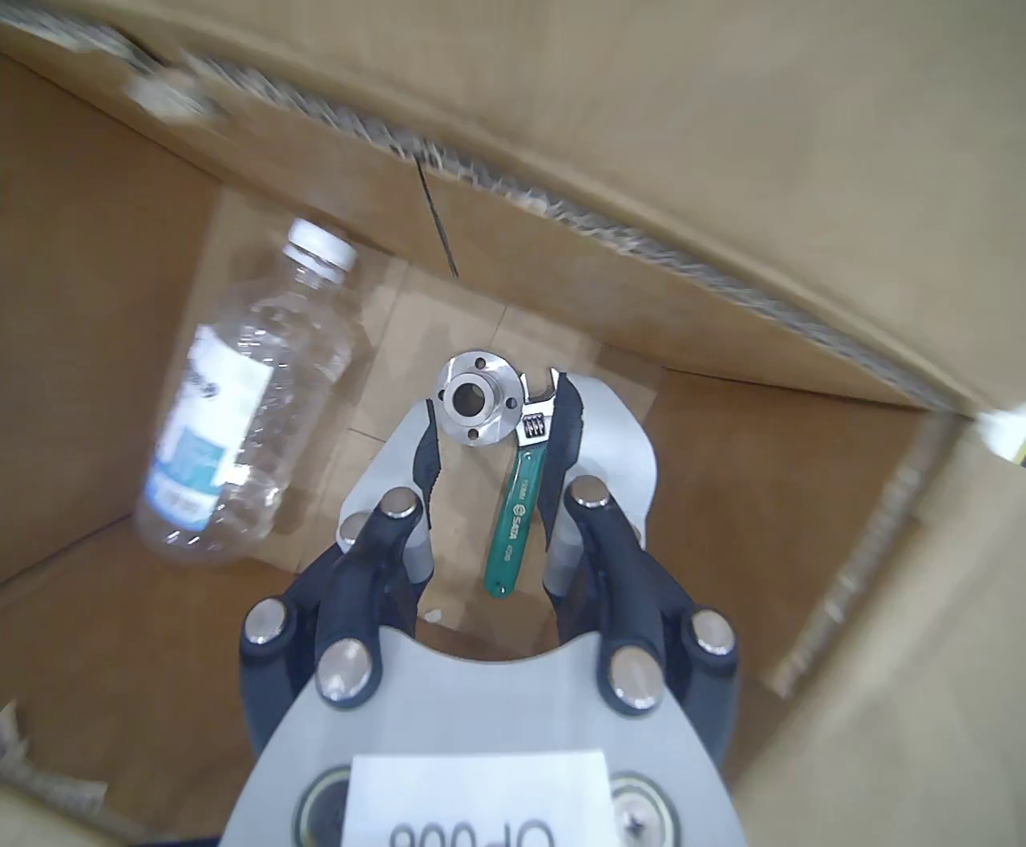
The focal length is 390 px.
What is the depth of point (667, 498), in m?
0.197
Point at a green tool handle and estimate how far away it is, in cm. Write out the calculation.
Position in the image: (522, 486)
Edge pixels: (495, 596), (533, 445)
Size in the image = sqrt((533 - 495)^2 + (596 - 445)^2) = 156 px
Actual size ≈ 10.4 cm
Depth = focal length * actual size / size in the image = 390 * 10.4 / 156 = 26.0 cm
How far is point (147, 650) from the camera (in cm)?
17.3
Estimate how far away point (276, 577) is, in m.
0.253
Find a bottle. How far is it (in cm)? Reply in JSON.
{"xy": [261, 369], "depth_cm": 17.7}
